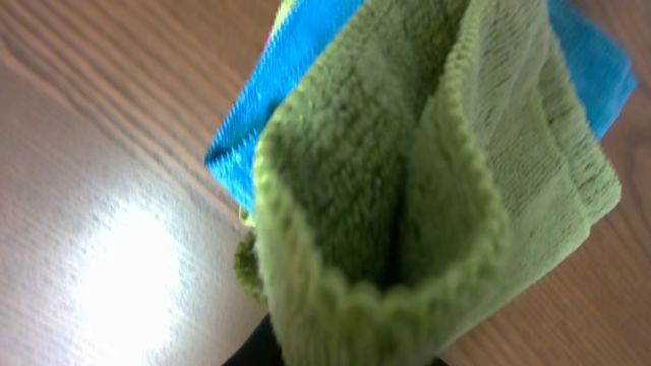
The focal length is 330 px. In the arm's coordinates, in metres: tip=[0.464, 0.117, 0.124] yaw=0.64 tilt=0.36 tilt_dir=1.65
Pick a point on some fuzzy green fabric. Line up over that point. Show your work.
Fuzzy green fabric: at (405, 187)
Where the gripper would land: (287, 203)
Gap right in the picture ≈ 0.016 m
Gap up in the picture ≈ 0.035 m
Picture right, in the arm's axes = (cos(yaw), sin(yaw)) = (cos(0.64), sin(0.64)) = (0.802, 0.597)
Picture up, in the arm's axes = (-sin(yaw), cos(yaw)) = (-0.597, 0.802)
Move = gap right × picture right + gap up × picture up = 0.016 × (0.802, 0.597) + 0.035 × (-0.597, 0.802) = (-0.008, 0.038) m
Goal = tip + move = (0.464, 0.117) + (-0.008, 0.038) = (0.456, 0.155) m
Distance to move = √((-0.008)² + 0.038²) = 0.039 m
Already lined up (within 0.02 m)? 0.039 ≥ 0.02, so no
